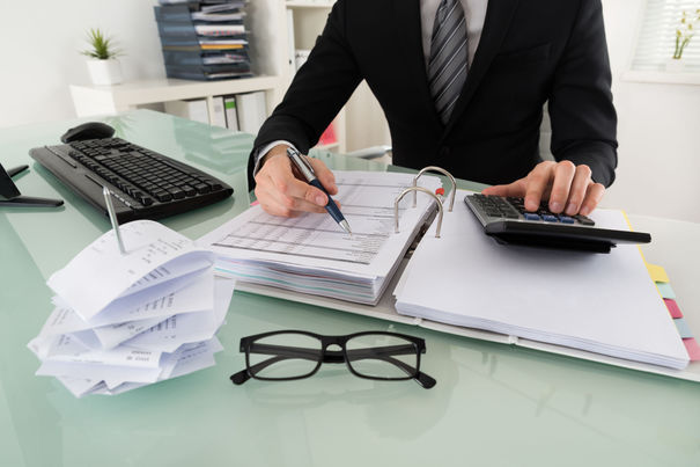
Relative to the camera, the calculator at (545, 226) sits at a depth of 44.3 centimetres.
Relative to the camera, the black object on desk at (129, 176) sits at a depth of 69.5 centimetres.
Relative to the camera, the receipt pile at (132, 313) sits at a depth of 36.1 centimetres.
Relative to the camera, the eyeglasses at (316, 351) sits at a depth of 38.6 centimetres.
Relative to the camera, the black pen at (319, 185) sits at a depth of 58.2 centimetres.
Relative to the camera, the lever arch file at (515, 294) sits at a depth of 42.7 centimetres.
